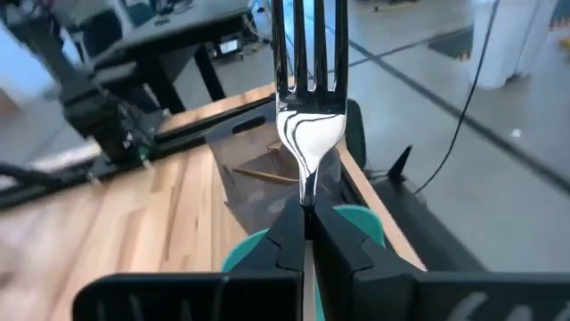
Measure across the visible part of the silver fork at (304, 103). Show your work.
Actual span ≈ 2.4 cm
Edges: (276, 103), (346, 103)
Apparent span = 346 - 276 = 70 px
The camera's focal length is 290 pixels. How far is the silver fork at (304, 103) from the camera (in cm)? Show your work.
Distance from the camera = focal length · actual span / apparent span = 290 · 2.4 / 70 = 9.9 cm
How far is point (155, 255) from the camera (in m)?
0.384
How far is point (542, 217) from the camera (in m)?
1.163
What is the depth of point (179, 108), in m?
1.014
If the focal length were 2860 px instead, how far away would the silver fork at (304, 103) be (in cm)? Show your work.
Distance from the camera = focal length · actual span / apparent span = 2860 · 2.4 / 70 = 98.1 cm
